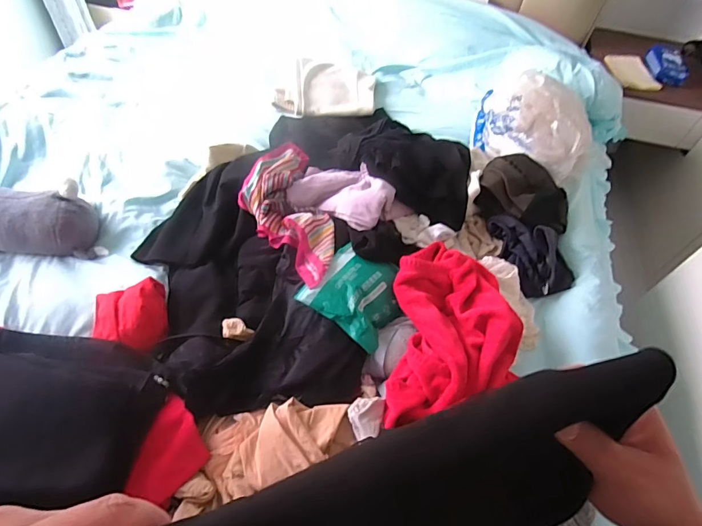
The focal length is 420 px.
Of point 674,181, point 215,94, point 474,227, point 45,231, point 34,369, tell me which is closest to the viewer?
point 34,369

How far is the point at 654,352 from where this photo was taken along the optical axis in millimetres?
208

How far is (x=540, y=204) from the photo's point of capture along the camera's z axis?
1.037 metres

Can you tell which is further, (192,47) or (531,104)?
(192,47)

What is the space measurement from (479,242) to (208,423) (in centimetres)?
73.2

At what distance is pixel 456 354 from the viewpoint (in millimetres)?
759

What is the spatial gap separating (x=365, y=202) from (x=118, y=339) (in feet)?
1.819

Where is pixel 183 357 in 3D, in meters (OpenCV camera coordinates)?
(-0.299, 0.170, 0.761)

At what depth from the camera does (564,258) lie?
40.30 inches

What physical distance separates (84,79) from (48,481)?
1.132 meters

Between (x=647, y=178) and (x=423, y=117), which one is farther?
(x=647, y=178)

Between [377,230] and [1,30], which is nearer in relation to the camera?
[377,230]

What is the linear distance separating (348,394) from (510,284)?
41.7 cm

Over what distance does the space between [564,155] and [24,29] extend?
2.234 metres

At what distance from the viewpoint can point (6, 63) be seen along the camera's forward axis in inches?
72.20

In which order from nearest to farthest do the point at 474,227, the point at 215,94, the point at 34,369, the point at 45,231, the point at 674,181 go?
1. the point at 34,369
2. the point at 45,231
3. the point at 474,227
4. the point at 215,94
5. the point at 674,181

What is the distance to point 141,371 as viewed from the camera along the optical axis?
745mm

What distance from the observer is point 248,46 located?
55.27 inches

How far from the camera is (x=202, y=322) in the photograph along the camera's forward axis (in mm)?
829

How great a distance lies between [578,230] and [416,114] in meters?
0.585

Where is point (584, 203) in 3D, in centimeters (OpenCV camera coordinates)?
(63.4, -16.1, 115.3)

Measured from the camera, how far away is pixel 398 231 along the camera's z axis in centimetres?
99.0

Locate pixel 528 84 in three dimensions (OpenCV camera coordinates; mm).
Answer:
(487, -491, 1167)
